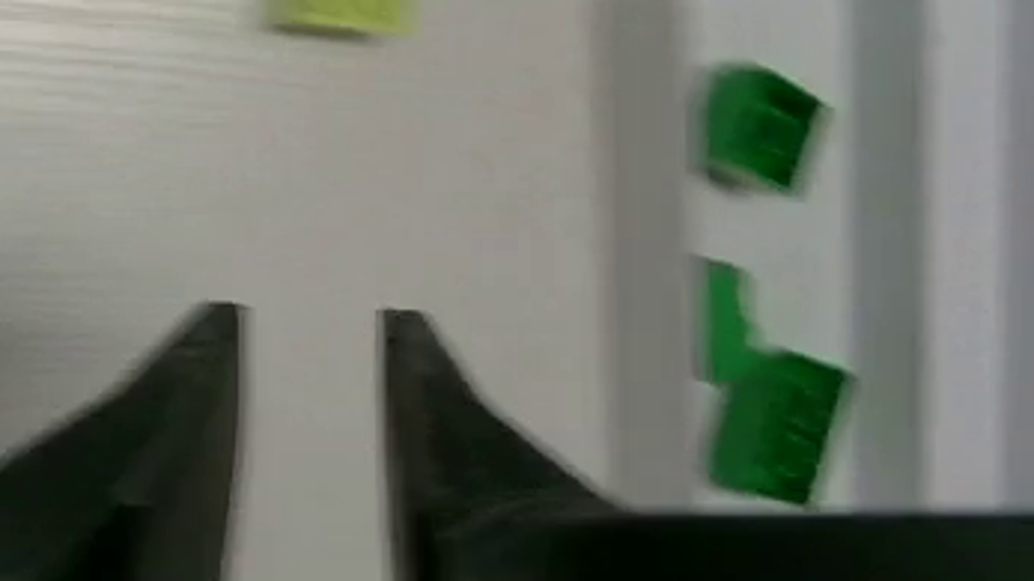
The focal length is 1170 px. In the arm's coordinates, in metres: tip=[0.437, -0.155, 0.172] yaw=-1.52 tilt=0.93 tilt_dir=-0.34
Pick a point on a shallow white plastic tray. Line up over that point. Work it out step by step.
Shallow white plastic tray: at (1002, 242)
Going straight down, the gripper lands at: (49, 240)
Error right in the picture: about 0.352 m
Error up in the picture: about -0.013 m
Picture right, in the arm's axes = (cos(yaw), sin(yaw)) = (cos(-1.52), sin(-1.52)) = (0.051, -0.999)
Picture up, in the arm's axes = (-sin(yaw), cos(yaw)) = (0.999, 0.051)
Move = error right * picture right + error up * picture up = 0.352 * (0.051, -0.999) + (-0.013) * (0.999, 0.051) = (0.005, -0.352) m
Target = tip + move = (0.437, -0.155) + (0.005, -0.352) = (0.442, -0.507) m
Distance to move = sqrt(0.005^2 + (-0.352)^2) = 0.352 m
Lined up already (within 0.02 m)? 0.352 >= 0.02, so no
